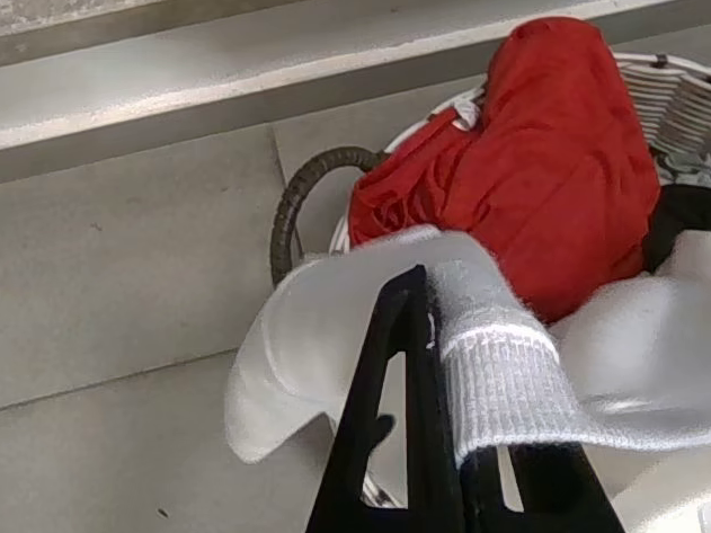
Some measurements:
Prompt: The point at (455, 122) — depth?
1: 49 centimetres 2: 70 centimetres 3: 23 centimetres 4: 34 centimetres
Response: 1: 49 centimetres

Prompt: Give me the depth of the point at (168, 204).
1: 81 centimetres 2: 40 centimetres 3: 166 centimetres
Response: 1: 81 centimetres

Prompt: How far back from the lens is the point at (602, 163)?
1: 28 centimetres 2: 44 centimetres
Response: 2: 44 centimetres

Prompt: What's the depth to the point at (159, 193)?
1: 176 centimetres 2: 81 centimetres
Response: 2: 81 centimetres

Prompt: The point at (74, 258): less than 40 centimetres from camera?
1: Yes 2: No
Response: 2: No

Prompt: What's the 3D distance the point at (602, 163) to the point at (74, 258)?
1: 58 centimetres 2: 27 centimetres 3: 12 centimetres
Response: 1: 58 centimetres

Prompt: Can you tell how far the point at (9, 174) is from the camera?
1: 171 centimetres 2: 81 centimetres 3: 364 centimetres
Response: 2: 81 centimetres

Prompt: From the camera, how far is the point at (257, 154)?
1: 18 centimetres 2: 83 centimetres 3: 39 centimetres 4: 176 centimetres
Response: 2: 83 centimetres

